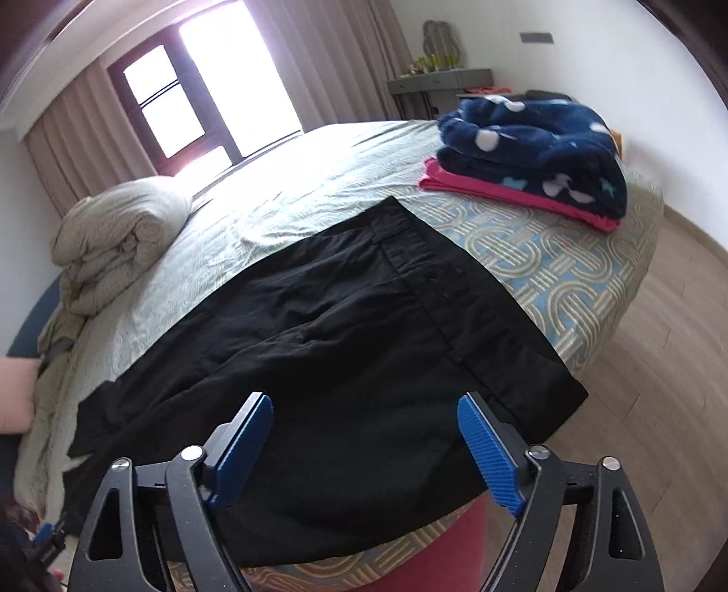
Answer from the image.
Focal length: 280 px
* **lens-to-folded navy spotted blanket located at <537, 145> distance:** 22.6 cm
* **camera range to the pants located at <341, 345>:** 21.6 cm
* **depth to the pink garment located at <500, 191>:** 30.7 cm
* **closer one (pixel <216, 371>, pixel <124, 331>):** Pixel <216, 371>
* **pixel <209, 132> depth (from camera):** 171.9 cm
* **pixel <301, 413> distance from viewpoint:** 20.0 cm
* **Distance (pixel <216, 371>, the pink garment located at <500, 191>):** 39.5 cm
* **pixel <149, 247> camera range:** 71.7 cm
